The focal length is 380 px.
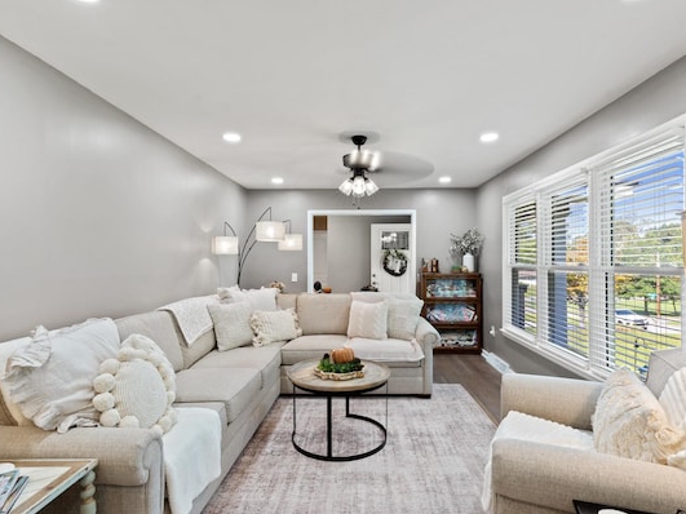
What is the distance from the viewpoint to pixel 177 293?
3749 millimetres

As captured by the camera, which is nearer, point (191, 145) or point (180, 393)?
point (180, 393)

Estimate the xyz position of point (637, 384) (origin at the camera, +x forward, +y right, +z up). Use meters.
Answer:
(1.70, 1.35, -0.58)

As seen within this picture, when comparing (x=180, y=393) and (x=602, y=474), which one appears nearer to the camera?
(x=602, y=474)

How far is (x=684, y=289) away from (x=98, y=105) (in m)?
3.81

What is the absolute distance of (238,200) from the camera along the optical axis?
5.52 metres

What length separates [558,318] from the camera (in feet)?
11.3

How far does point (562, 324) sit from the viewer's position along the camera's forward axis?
11.0 ft

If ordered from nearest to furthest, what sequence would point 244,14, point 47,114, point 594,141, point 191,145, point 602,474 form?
point 602,474, point 244,14, point 47,114, point 594,141, point 191,145

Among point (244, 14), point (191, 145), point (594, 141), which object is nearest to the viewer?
point (244, 14)

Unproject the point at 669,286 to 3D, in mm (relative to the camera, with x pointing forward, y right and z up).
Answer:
(2176, 1933, -171)

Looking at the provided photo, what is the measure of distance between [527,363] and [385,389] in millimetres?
1561

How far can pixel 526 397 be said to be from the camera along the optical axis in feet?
6.95

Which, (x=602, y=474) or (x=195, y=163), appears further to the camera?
(x=195, y=163)

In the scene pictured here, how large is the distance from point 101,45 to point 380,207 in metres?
4.35

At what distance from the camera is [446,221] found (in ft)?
19.3

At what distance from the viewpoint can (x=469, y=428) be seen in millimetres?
3053

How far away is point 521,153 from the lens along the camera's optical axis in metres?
3.89

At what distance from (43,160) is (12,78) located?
0.43m

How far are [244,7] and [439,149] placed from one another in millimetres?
2538

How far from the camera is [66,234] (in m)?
2.40

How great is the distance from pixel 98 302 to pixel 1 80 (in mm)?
1406

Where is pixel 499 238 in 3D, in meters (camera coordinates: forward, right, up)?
(4.92, 2.07, 0.25)
